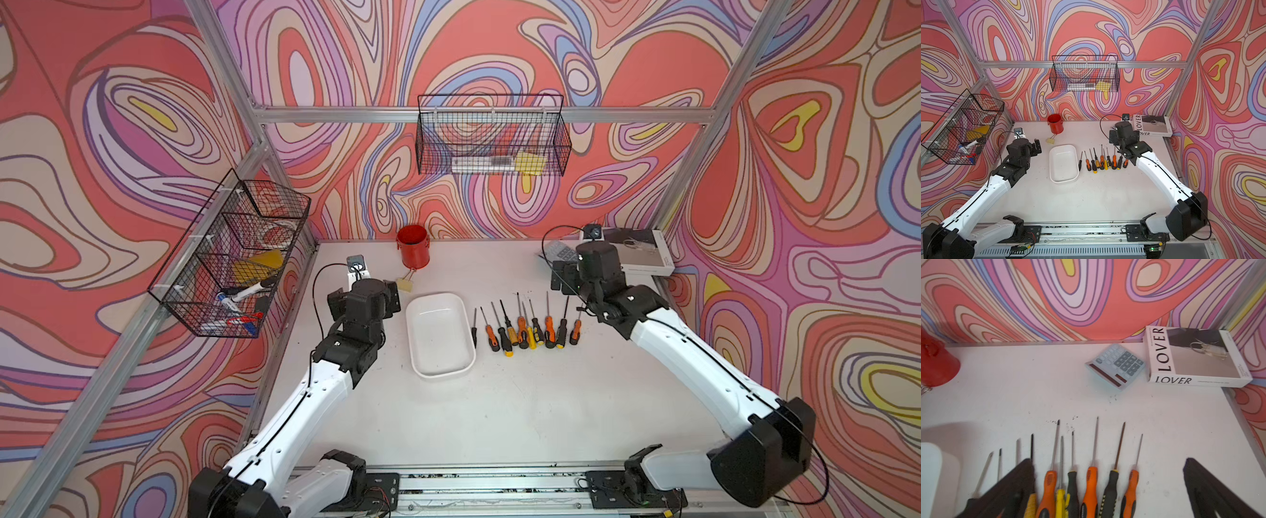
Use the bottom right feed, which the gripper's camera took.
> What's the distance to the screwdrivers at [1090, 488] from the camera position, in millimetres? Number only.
292
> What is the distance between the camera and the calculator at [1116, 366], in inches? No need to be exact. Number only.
17
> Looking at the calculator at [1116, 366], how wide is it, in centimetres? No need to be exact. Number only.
13
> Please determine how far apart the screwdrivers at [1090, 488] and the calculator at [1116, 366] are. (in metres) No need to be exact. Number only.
0.27
